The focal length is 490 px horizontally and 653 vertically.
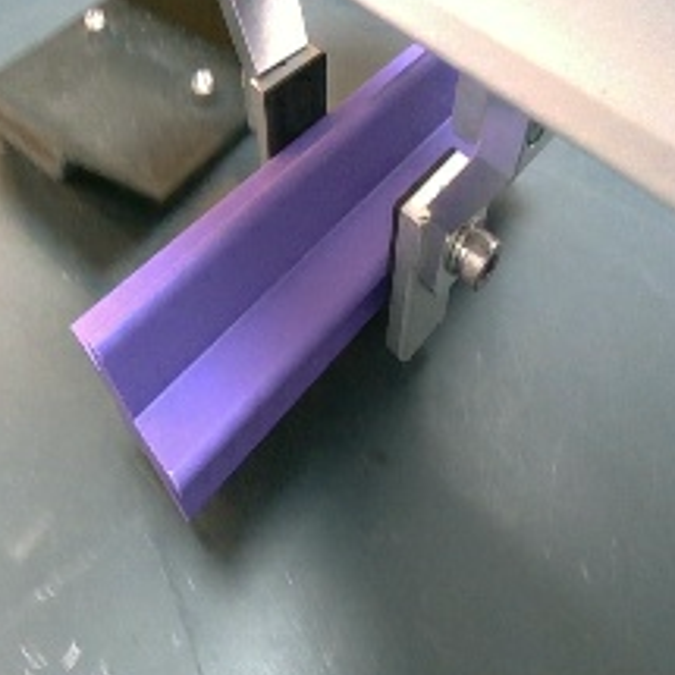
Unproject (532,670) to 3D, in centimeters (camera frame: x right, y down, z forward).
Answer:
(4.4, 5.7, 11.0)

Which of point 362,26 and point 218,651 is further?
point 362,26

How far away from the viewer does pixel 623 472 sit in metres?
0.132

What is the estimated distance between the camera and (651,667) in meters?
0.109

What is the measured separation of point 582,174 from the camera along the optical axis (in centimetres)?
19.0

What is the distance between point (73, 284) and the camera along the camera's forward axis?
0.170 m

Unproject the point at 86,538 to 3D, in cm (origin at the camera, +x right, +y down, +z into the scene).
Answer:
(-6.7, 4.0, 12.7)

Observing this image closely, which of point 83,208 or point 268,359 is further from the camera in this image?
point 83,208

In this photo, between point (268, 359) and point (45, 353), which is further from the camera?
point (45, 353)

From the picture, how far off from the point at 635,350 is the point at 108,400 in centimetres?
16.2

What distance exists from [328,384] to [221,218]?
51 mm

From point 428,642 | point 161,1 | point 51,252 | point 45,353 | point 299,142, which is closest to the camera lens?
point 428,642

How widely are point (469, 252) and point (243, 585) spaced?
81 millimetres

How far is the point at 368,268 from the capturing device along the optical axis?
0.420 ft

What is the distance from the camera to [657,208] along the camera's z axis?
0.589 ft

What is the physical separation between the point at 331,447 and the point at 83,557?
0.069 meters

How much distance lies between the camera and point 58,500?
0.132m

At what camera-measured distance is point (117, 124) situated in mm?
202

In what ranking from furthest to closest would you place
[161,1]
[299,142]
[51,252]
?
1. [161,1]
2. [51,252]
3. [299,142]

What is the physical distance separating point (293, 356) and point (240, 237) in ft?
0.082

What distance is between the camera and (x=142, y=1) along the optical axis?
0.805 ft

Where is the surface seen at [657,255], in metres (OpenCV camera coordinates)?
(0.109, -0.021, 0.169)

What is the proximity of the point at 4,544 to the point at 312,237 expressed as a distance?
10.3 cm
